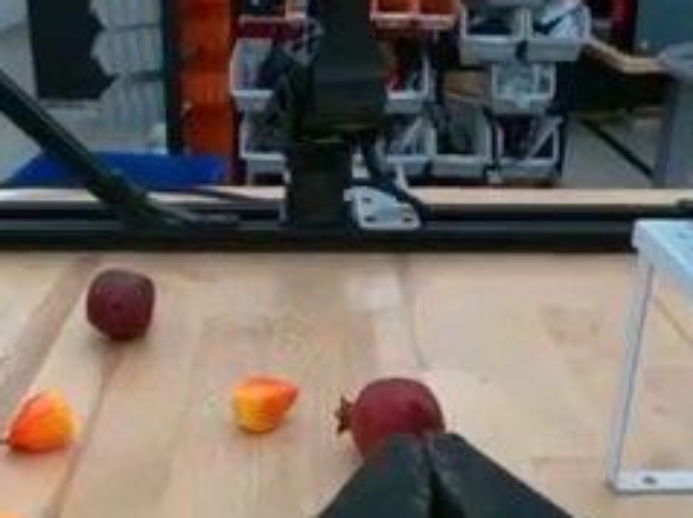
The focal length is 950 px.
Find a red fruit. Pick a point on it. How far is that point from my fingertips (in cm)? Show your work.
Where the fingertips would meet: pixel (418, 473), depth ~ 10.9 cm
Red fruit: pixel (394, 408), depth ~ 47.3 cm
Forward = object depth - fingertip depth = 47.3 - 10.9 = 36.4 cm
Right of the fingertips ~ 2.3 cm
Down from the fingertips ~ 3.0 cm
Straight-line distance = sqrt(forward**2 + right**2 + down**2) = sqrt(36.4**2 + 2.3**2 + 3.0**2) = 36.6 cm
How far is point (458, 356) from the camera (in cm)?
60.4
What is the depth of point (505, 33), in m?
2.266
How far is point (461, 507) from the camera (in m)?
0.083
